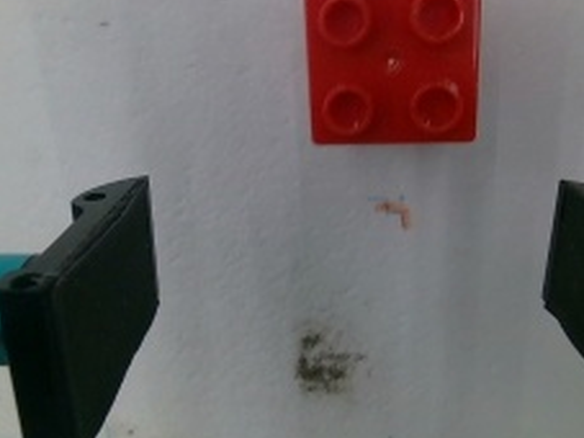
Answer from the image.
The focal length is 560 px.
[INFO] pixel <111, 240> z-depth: 0.09 m
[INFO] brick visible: true
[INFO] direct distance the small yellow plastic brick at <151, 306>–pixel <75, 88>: no small yellow plastic brick in this image
